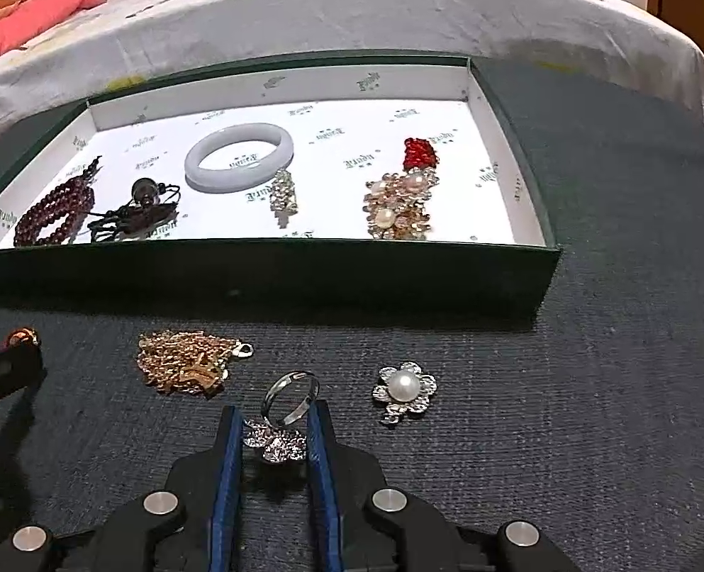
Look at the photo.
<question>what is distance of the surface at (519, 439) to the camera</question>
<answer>Around 13.2 centimeters</answer>
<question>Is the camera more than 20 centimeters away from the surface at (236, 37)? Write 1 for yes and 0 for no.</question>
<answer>1</answer>
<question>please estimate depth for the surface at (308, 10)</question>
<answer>Around 45.1 centimeters</answer>
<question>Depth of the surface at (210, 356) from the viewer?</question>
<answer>Around 15.4 centimeters</answer>
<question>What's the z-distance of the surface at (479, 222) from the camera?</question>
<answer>Around 20.4 centimeters</answer>
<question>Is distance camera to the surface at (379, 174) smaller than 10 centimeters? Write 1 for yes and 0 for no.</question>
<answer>0</answer>
